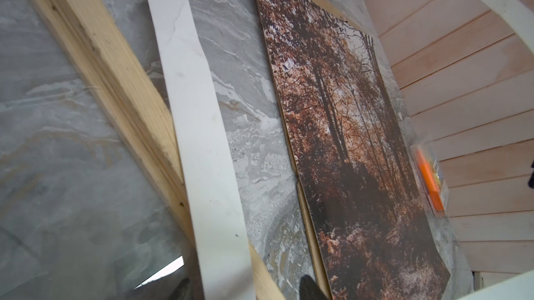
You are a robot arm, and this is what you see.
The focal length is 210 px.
How far apart are the jaw tips and the brown board at [387, 274]?
20.8cm
